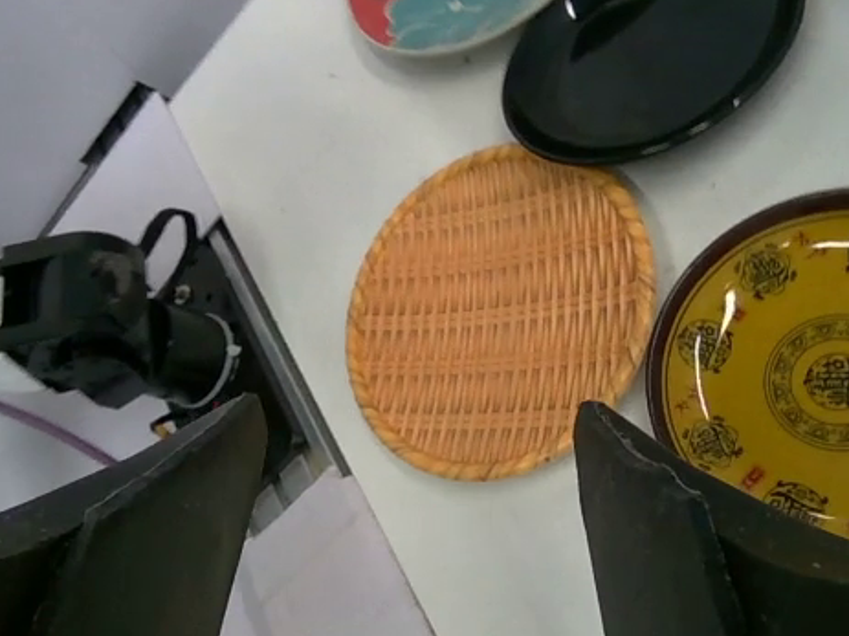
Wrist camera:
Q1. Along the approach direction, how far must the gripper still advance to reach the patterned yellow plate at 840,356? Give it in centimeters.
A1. Approximately 9.4 cm.

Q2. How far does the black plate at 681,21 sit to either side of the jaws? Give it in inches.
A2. Right: 4.8 in.

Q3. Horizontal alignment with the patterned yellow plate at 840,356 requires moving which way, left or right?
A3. Right.

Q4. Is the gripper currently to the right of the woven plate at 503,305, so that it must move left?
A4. No.

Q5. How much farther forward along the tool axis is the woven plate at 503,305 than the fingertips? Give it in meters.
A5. Approximately 0.170 m.

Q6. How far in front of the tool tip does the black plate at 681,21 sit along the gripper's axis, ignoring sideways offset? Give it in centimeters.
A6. Approximately 27.3 cm.

